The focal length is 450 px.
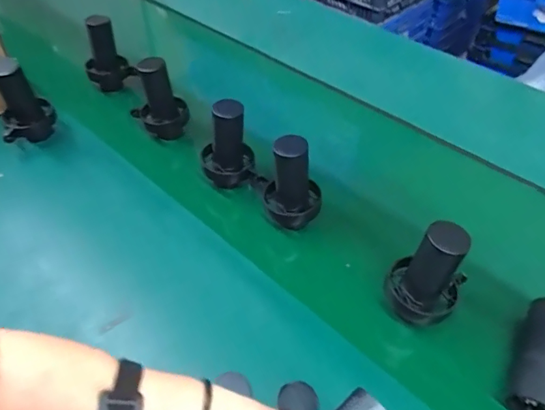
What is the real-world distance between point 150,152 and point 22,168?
25.5 centimetres

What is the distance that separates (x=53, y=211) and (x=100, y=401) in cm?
57.1

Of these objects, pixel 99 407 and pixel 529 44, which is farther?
pixel 529 44

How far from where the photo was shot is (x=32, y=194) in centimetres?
85.2

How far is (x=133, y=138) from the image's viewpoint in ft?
3.41

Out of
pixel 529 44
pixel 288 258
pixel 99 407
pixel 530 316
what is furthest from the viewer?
pixel 529 44

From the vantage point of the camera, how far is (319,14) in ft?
5.04

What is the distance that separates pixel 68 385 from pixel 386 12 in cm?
181.0

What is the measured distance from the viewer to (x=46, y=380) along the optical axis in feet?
1.09

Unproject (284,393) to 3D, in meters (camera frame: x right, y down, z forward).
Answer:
(0.015, 0.240, 0.569)

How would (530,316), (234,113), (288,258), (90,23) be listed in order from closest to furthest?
(530,316) < (234,113) < (288,258) < (90,23)

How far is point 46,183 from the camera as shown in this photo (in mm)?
859

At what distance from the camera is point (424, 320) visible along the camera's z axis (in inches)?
24.14

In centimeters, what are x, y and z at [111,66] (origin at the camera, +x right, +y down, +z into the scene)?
(-38.9, -33.3, 107.8)

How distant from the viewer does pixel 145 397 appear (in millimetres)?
374

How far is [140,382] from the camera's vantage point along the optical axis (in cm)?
37.0

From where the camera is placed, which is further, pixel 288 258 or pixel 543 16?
pixel 543 16

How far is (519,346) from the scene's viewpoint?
0.59 metres

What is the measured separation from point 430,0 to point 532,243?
1493 millimetres

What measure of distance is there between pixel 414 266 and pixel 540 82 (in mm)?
1269

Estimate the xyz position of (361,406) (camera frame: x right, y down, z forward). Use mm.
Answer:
(84, 189, 419)

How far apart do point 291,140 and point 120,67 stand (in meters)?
0.57

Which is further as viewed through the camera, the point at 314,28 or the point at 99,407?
the point at 314,28
